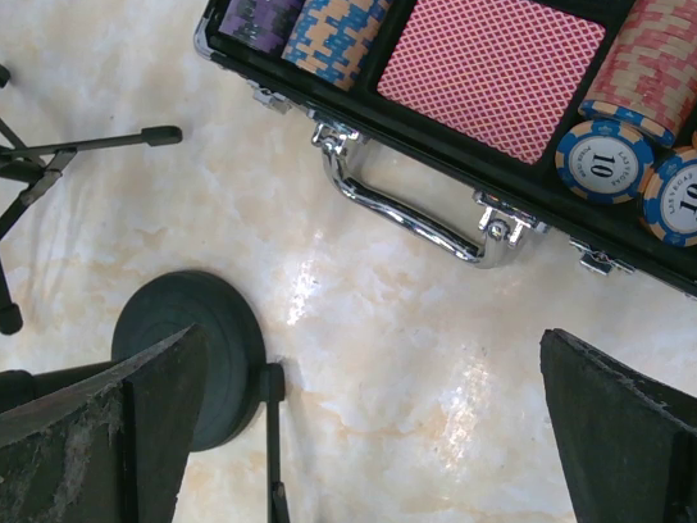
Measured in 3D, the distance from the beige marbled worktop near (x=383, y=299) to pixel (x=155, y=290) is 15 centimetres.
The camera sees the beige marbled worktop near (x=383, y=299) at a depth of 30 centimetres.
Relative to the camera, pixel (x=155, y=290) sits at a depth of 35 centimetres.
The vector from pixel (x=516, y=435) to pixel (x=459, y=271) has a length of 8 centimetres.
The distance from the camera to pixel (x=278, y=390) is 31 centimetres.
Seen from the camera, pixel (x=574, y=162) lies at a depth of 23 centimetres.
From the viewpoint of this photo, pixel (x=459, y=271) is 28 centimetres away.
